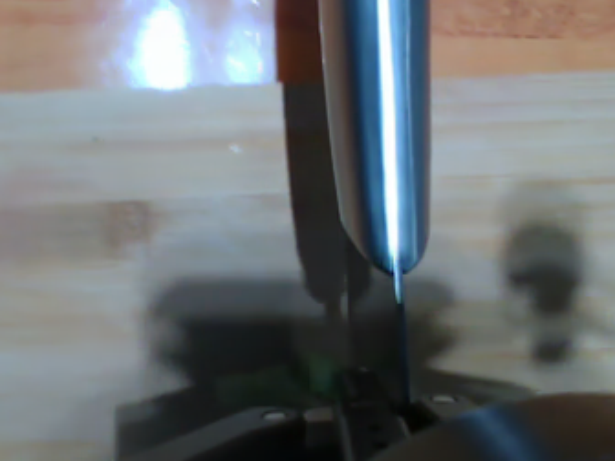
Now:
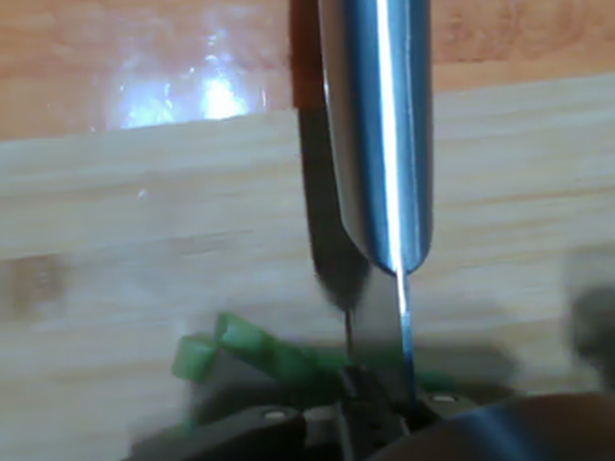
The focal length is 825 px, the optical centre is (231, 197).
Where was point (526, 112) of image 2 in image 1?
[577, 92]
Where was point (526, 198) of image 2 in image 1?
[569, 175]
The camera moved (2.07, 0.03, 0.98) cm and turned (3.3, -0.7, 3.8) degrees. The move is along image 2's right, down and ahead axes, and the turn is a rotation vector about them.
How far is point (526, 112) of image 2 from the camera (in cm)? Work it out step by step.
Match in image 1: (577, 92)
Lens distortion: small
With the camera's turn undone = (577, 92) rotated by (-3.3, 0.7, -3.8) degrees = (580, 117)
Disparity in x = 580 - 526 = 54 px
Pixels from centre = 580 - 231 = 349 px
Depth = (focal length × move right - pixels from centre × move ahead) / disparity = (825 × 2.07 - 349 × 0.98) / 54 = (1707.75 - 342.02) / 54 = 1365.73 / 54 = 25.3 cm
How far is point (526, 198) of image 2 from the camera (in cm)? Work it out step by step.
Match in image 1: (569, 175)
Lens distortion: small
With the camera's turn undone = (569, 175) rotated by (-3.3, 0.7, -3.8) degrees = (580, 200)
Disparity in x = 580 - 526 = 54 px
Pixels from centre = 580 - 231 = 349 px
Depth = (focal length × move right - pixels from centre × move ahead) / disparity = (825 × 2.07 - 349 × 0.98) / 54 = (1707.75 - 342.02) / 54 = 1365.73 / 54 = 25.3 cm
